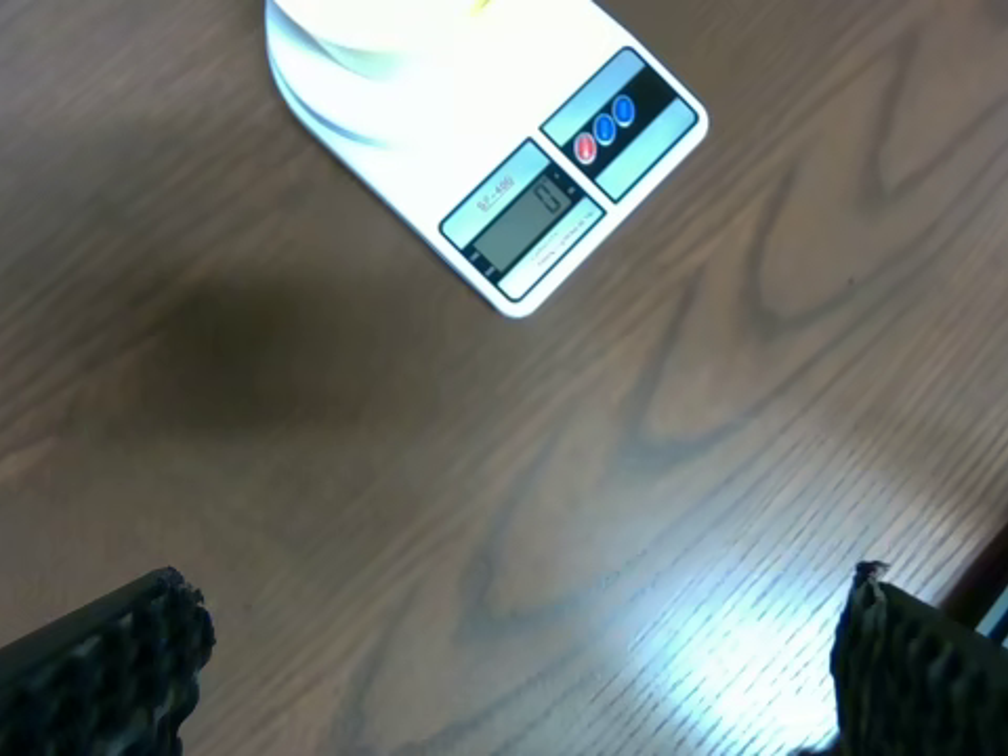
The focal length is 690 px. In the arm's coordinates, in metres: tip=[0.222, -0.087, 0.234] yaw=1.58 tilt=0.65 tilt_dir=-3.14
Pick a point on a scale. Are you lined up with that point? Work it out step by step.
Scale: at (542, 190)
Spot straight below the gripper: (521, 541)
Error right in the image: about 0.010 m
Error up in the image: about 0.172 m
Image right, in the arm's axes = (cos(yaw), sin(yaw)) = (cos(1.58), sin(1.58)) = (-0.009, 1.000)
Image up, in the arm's axes = (-sin(yaw), cos(yaw)) = (-1.000, -0.009)
Move = error right * image right + error up * image up = 0.010 * (-0.009, 1.000) + 0.172 * (-1.000, -0.009) = (-0.172, 0.008) m
Goal = tip + move = (0.222, -0.087) + (-0.172, 0.008) = (0.050, -0.079) m
Length of the move = sqrt((-0.172)^2 + 0.008^2) = 0.172 m
Lined up (within 0.02 m)? 0.172 >= 0.02, so no
